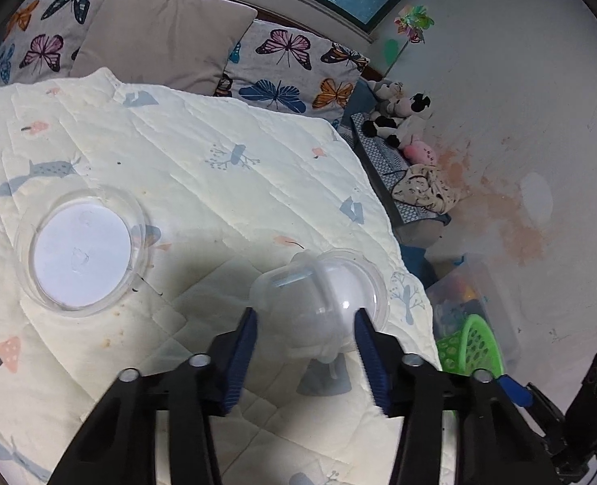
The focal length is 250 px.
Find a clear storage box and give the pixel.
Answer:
(466,299)

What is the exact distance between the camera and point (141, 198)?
0.516ft

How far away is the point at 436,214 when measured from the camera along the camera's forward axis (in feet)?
2.88

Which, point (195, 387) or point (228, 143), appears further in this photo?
point (228, 143)

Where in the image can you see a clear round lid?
[79,250]

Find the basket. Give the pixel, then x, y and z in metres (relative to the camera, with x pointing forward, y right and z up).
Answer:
[471, 350], at (0.372, 0.345, -0.213)

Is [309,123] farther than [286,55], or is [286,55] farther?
[286,55]

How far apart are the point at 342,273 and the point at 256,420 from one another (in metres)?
0.10

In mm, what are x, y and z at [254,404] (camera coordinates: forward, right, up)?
(123, -27, -96)

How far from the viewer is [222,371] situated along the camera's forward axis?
7.2 cm

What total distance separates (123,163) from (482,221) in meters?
1.13

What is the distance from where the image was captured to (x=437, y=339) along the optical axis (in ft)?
2.22

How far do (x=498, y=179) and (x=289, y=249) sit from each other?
1.04 m

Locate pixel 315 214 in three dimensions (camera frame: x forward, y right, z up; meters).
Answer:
(0.251, 0.018, 0.028)

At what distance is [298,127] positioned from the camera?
346 millimetres

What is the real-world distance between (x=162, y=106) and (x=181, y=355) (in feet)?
0.85

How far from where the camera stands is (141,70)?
1.770ft

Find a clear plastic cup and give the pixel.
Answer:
[320,295]

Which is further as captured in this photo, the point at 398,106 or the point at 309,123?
the point at 398,106

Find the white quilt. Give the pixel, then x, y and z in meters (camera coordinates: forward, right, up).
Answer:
(224, 169), at (0.220, -0.069, 0.068)

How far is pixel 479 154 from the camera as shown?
0.83m

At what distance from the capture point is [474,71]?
77.2 centimetres
